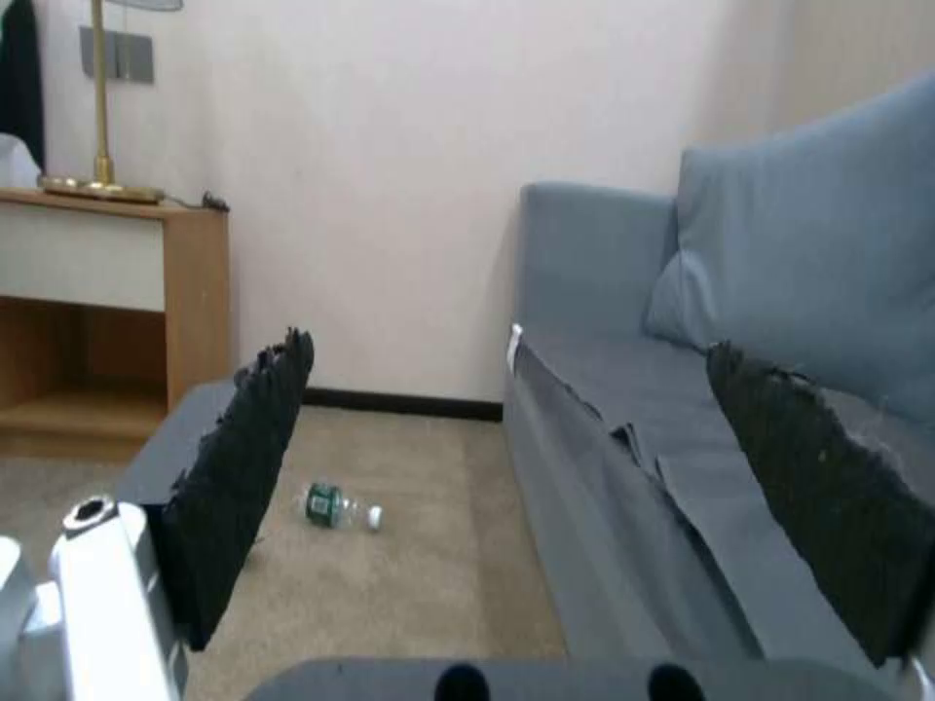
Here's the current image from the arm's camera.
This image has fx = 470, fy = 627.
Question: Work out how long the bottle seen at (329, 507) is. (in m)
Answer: about 0.160 meters

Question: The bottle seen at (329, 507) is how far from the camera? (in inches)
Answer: about 37.8 inches

